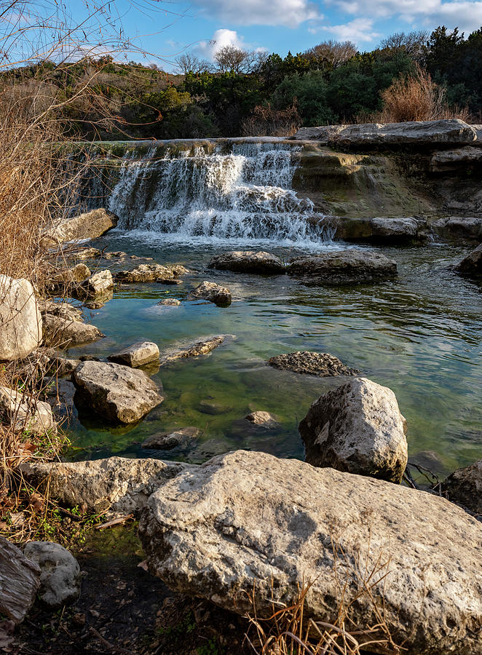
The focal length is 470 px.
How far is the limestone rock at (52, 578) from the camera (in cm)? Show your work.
Edges: (51, 542), (51, 606)
Real span: about 27.7 cm
Span in the image = 606 - 542 = 64 px
Distance from the camera = focal length * real span / span in the image = 470 * 27.7 / 64 = 203.4 cm
